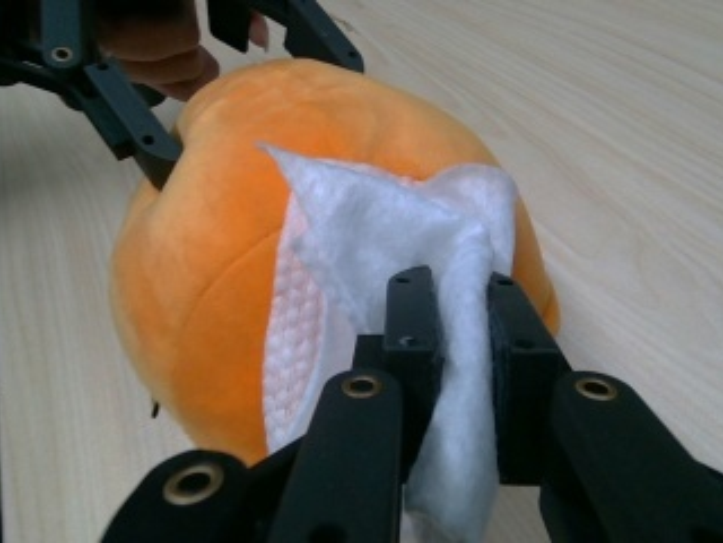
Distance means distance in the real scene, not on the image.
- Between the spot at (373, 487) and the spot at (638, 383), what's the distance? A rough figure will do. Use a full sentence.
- The segment joining the spot at (373, 487) and the spot at (638, 383) has a length of 14 cm.
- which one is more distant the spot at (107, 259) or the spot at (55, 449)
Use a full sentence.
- Between the spot at (107, 259) and the spot at (55, 449), the one lying at greater depth is the spot at (107, 259).
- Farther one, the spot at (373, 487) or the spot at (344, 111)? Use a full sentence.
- Of the spot at (373, 487) and the spot at (344, 111), the one with the larger depth is the spot at (344, 111).
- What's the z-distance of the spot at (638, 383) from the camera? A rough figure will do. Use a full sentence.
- In this image, the depth of the spot at (638, 383) is roughly 15 cm.
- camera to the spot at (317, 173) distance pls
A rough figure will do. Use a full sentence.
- The spot at (317, 173) is at a depth of 10 cm.
